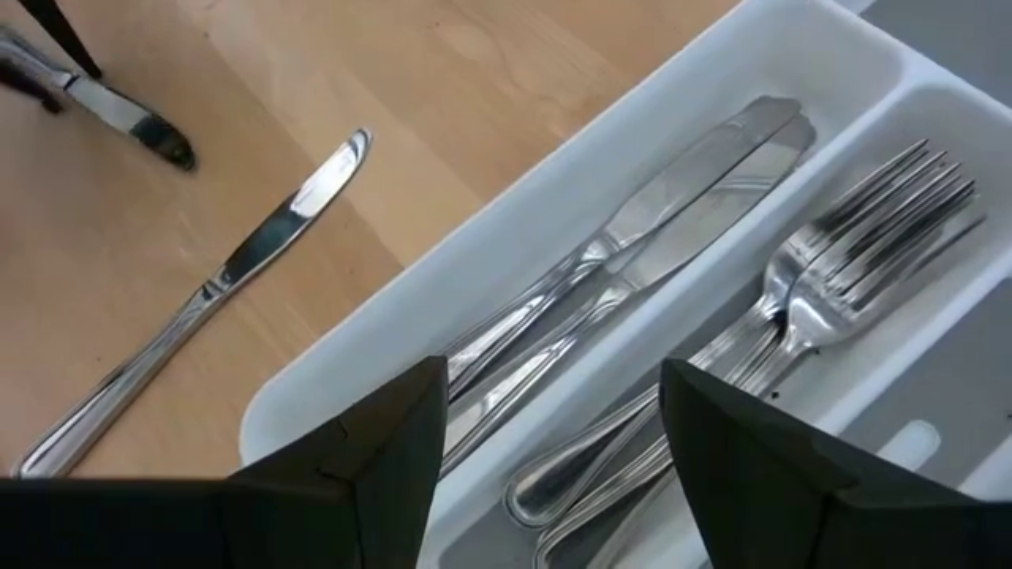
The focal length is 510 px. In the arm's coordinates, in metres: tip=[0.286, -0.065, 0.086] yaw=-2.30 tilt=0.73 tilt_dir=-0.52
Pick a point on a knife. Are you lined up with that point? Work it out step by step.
Knife: at (60, 448)
Spot straight below the gripper: (575, 413)
Offset right in the picture ≈ -0.221 m
Offset up in the picture ≈ -0.011 m
Picture right, in the arm's axes = (cos(yaw), sin(yaw)) = (cos(-2.30), sin(-2.30)) = (-0.666, -0.746)
Picture up, in the arm's axes = (-sin(yaw), cos(yaw)) = (0.746, -0.666)
Move = offset right × picture right + offset up × picture up = -0.221 × (-0.666, -0.746) + (-0.011) × (0.746, -0.666) = (0.139, 0.172) m
Goal = tip + move = (0.286, -0.065) + (0.139, 0.172) = (0.425, 0.107) m
Length of the move = √(0.139² + 0.172²) = 0.221 m
Lined up (within 0.02 m)? 0.221 ≥ 0.02, so no
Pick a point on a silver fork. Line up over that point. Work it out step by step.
Silver fork: at (546, 487)
Spot straight below the gripper: (575, 413)
Offset right in the picture ≈ -0.012 m
Offset up in the picture ≈ -0.024 m
Picture right, in the arm's axes = (cos(yaw), sin(yaw)) = (cos(-2.30), sin(-2.30)) = (-0.666, -0.746)
Picture up, in the arm's axes = (-sin(yaw), cos(yaw)) = (0.746, -0.666)
Move = offset right × picture right + offset up × picture up = -0.012 × (-0.666, -0.746) + (-0.024) × (0.746, -0.666) = (-0.010, 0.025) m
Goal = tip + move = (0.286, -0.065) + (-0.010, 0.025) = (0.276, -0.040) m
Length of the move = √((-0.010)² + 0.025²) = 0.027 m
Lined up before moving (within 0.02 m)? 0.027 ≥ 0.02, so no
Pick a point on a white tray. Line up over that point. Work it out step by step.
White tray: at (792, 48)
Spot straight below the gripper: (575, 413)
Offset right in the picture ≈ 0.091 m
Offset up in the picture ≈ 0.139 m
Picture right, in the arm's axes = (cos(yaw), sin(yaw)) = (cos(-2.30), sin(-2.30)) = (-0.666, -0.746)
Picture up, in the arm's axes = (-sin(yaw), cos(yaw)) = (0.746, -0.666)
Move = offset right × picture right + offset up × picture up = 0.091 × (-0.666, -0.746) + 0.139 × (0.746, -0.666) = (0.043, -0.160) m
Goal = tip + move = (0.286, -0.065) + (0.043, -0.160) = (0.329, -0.225) m
Length of the move = √(0.043² + (-0.160)²) = 0.166 m
Lined up before moving (within 0.02 m)? 0.166 ≥ 0.02, so no
